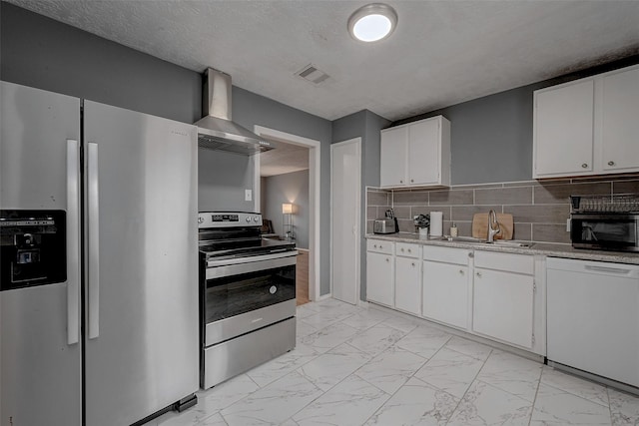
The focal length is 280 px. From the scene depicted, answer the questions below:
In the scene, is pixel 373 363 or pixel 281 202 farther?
pixel 281 202

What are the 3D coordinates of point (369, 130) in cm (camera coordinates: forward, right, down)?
(351, 64, -106)

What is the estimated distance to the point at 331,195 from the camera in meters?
3.82

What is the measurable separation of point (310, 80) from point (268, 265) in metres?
1.80

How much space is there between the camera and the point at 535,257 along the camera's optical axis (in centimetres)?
219

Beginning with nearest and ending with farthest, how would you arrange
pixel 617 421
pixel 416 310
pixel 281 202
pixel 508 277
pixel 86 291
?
pixel 86 291 < pixel 617 421 < pixel 508 277 < pixel 416 310 < pixel 281 202

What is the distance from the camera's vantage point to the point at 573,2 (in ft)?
5.43

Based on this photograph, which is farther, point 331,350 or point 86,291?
point 331,350

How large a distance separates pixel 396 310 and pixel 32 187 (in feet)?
10.3

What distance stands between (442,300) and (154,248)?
2.55 m

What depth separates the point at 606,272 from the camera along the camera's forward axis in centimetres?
188

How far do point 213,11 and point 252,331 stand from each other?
220cm

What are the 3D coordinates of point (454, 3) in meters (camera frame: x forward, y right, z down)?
(1.67, 0.82, -1.27)

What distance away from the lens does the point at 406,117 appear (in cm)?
370

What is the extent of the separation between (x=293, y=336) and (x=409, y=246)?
1.53 meters

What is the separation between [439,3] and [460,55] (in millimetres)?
697

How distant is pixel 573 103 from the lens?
7.50ft

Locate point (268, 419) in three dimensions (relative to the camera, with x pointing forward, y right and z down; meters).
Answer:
(1.59, -0.30, 1.20)

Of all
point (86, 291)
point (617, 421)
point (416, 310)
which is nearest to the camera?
point (86, 291)

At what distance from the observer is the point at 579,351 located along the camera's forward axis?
78.0 inches

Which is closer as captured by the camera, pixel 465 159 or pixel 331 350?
pixel 331 350

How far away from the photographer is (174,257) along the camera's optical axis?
161 centimetres

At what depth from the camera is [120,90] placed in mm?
2117
